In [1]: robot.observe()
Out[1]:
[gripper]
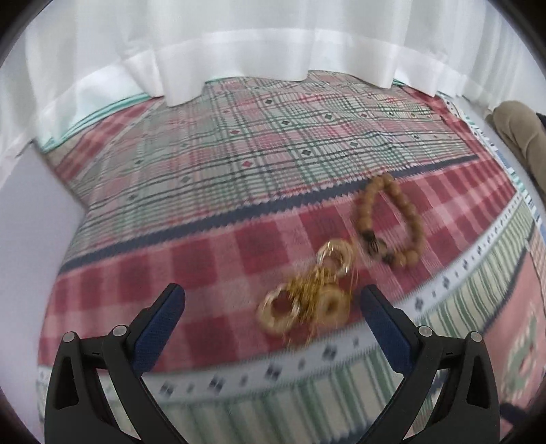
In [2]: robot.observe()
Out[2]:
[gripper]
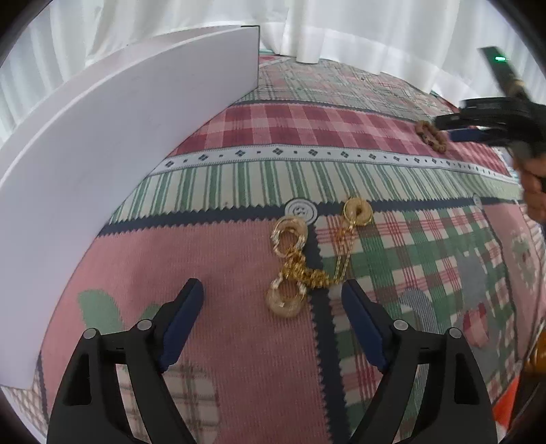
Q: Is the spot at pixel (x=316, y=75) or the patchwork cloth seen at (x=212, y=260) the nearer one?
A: The patchwork cloth seen at (x=212, y=260) is closer.
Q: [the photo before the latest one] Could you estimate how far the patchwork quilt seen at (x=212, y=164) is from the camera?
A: It's roughly 17.0 centimetres from the lens.
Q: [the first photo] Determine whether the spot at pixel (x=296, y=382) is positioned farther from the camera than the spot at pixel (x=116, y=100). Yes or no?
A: no
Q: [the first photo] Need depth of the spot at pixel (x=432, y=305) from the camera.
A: That's 10.4 centimetres.
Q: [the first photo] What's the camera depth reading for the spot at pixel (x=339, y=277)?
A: Roughly 11.8 centimetres.
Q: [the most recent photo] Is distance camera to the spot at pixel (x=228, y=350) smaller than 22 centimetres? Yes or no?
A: yes
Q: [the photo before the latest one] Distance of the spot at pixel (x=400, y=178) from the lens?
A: About 16.2 centimetres.
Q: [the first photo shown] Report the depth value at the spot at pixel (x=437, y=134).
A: Estimated at 21.5 centimetres.
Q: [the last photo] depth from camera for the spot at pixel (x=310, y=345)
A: Looks like 10.3 centimetres.
